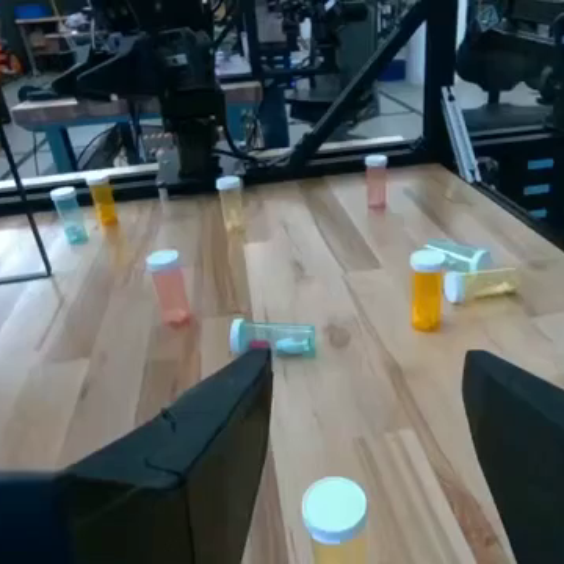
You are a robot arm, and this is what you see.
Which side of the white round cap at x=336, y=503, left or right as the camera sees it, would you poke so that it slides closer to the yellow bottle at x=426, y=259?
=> left
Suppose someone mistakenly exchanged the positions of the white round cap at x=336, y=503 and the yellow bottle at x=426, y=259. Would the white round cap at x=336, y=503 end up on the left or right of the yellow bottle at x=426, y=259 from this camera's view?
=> right
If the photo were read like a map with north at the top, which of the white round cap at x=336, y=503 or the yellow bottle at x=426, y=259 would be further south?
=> the white round cap
